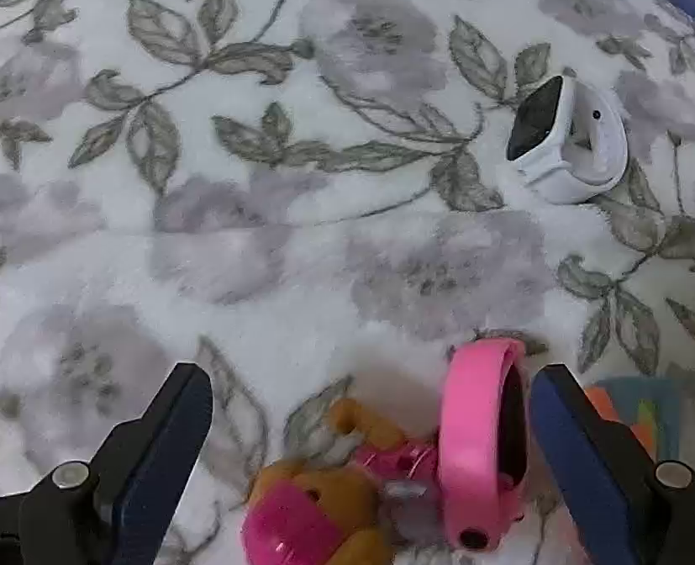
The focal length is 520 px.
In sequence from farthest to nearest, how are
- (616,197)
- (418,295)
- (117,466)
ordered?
1. (616,197)
2. (418,295)
3. (117,466)

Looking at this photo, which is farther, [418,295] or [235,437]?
[418,295]

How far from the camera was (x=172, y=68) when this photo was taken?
0.643 ft

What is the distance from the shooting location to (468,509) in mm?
126

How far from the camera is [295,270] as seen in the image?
171 millimetres

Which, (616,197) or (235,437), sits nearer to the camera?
(235,437)

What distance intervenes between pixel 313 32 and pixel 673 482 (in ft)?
0.701

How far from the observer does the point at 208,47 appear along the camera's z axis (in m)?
0.201

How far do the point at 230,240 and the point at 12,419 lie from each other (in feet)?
0.338

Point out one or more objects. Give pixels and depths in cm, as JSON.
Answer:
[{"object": "pink plastic watch", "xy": [483, 450], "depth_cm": 12.5}, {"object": "floral fleece blanket", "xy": [117, 78], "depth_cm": 19.2}, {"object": "white blanket", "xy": [219, 97], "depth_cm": 19.5}]

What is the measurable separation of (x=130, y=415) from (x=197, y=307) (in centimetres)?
4.4

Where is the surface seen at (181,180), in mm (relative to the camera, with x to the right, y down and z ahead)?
(-62, -37, 183)

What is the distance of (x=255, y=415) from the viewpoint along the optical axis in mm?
163

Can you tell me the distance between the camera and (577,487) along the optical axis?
0.086 meters

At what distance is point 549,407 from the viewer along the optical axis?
0.104 metres

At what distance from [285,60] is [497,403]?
0.160 metres

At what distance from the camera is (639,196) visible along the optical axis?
206 mm

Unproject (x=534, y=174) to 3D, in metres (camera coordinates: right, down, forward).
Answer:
(0.073, -0.041, 0.189)
